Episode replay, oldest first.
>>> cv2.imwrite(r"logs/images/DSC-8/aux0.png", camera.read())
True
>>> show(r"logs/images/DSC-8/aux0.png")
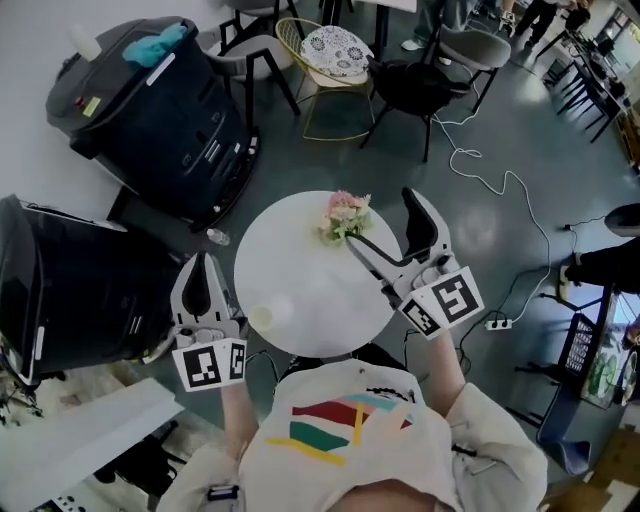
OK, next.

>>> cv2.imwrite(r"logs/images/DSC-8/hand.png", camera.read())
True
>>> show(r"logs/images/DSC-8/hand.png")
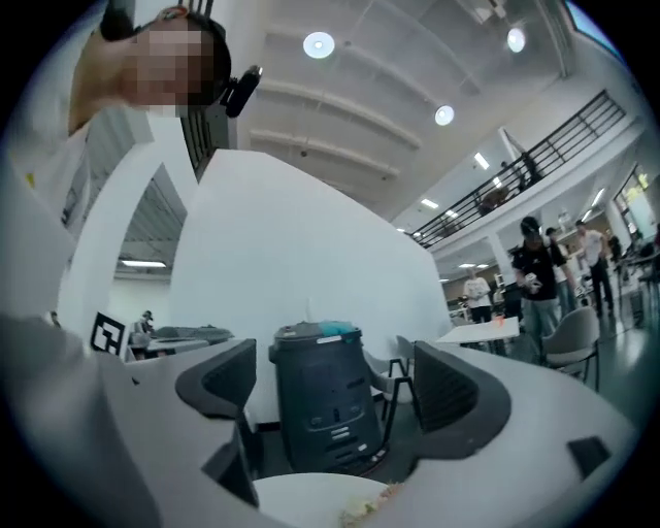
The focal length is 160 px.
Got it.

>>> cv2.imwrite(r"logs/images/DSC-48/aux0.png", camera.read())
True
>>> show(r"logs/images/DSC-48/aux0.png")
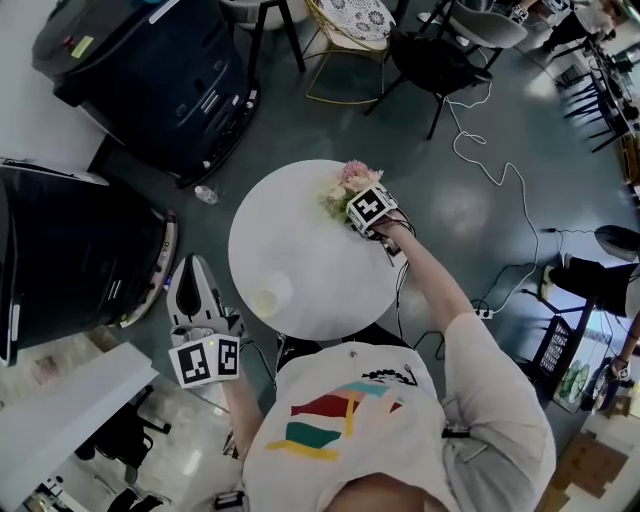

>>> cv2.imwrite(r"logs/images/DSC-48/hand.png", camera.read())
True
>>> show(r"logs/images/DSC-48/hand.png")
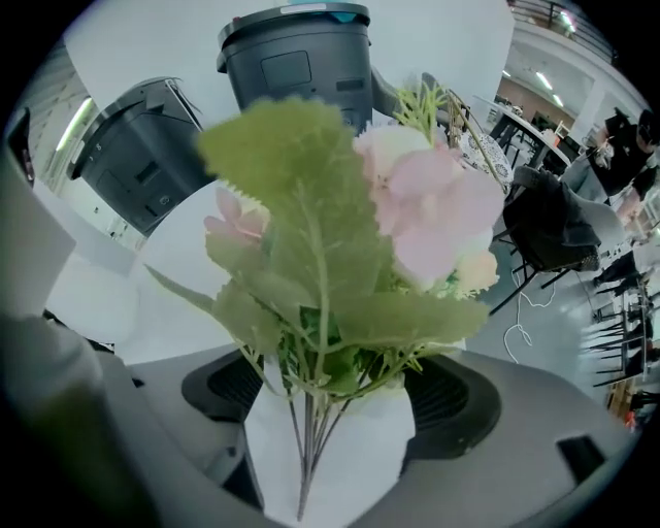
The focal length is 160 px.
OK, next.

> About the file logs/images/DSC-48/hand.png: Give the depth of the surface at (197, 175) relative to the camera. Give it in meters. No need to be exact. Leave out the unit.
0.6
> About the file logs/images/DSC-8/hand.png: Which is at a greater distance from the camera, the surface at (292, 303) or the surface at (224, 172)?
surface at (224, 172)
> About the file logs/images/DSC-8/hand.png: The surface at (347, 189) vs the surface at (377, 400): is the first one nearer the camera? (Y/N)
N.
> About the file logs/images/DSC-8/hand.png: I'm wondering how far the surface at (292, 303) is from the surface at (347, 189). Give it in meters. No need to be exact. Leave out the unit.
5.2
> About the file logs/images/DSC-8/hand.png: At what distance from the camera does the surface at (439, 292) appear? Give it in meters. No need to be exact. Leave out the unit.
2.5
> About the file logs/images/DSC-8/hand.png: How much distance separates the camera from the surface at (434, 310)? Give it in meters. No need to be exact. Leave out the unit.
2.3
